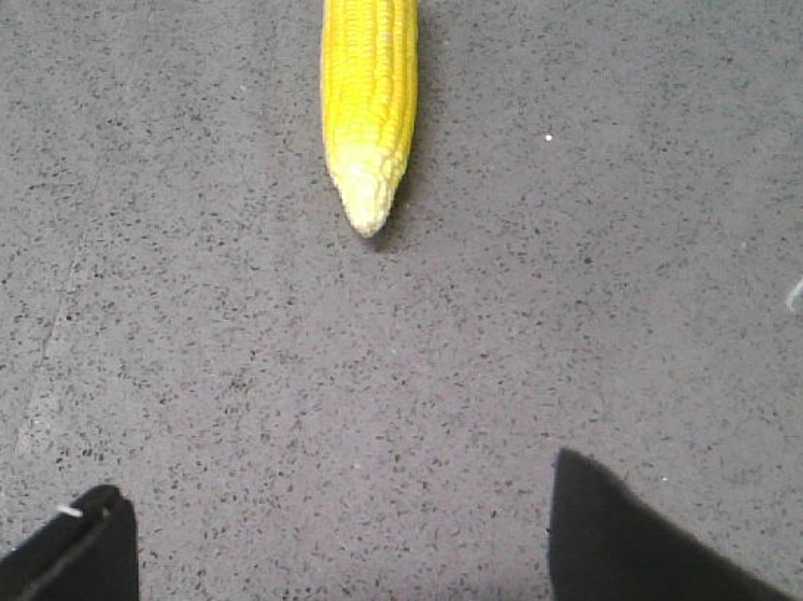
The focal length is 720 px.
The gripper's vertical error to the corn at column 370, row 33, expressed in its own frame, is 0.083 m up.
Only counting the approach direction, the corn is forward of the fingertip plane by 0.284 m.
Laterally, the corn lies away from the gripper tips by 0.012 m right.
